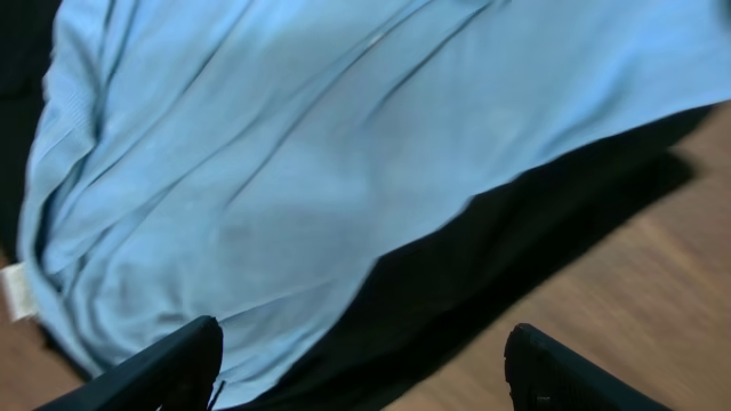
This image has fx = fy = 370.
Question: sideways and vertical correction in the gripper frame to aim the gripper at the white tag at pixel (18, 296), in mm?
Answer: 193 millimetres to the left and 62 millimetres down

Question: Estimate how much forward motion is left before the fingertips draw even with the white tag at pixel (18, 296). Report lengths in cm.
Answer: 9.0 centimetres

